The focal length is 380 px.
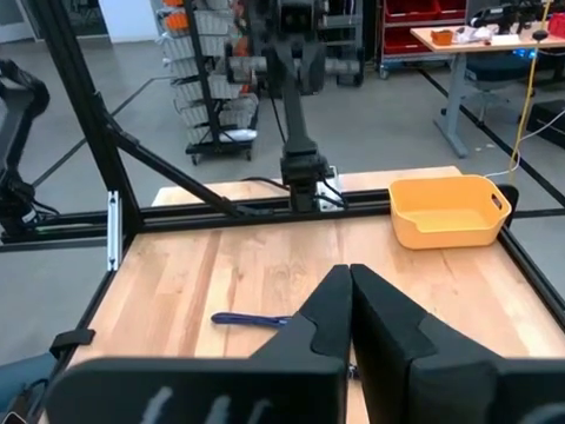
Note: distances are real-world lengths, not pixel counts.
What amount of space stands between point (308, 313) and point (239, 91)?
2864 mm

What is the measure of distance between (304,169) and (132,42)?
19.985ft

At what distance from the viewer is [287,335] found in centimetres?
6.5

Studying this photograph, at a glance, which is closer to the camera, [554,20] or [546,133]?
[554,20]

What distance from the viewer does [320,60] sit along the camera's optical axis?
46.8 cm

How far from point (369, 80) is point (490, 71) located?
1568mm

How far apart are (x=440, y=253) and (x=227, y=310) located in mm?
385

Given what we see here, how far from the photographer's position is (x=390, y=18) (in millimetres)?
3896

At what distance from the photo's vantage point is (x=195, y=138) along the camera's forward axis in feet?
9.346

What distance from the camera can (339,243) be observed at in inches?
28.33

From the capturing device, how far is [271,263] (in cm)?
69.7

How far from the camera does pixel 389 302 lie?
7.8 cm

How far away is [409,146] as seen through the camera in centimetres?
279.8

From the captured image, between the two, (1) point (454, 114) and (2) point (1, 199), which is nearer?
(2) point (1, 199)

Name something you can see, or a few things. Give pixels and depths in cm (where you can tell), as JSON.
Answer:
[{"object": "yellow bin", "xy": [447, 212], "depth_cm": 74.2}, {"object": "blue-purple cable", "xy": [251, 319]}]

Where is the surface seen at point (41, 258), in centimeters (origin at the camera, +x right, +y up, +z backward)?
(-134.2, -26.1, -221.1)

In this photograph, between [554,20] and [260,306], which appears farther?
[554,20]

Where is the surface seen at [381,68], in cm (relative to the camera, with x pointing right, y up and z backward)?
(111.8, 160.2, -418.6)
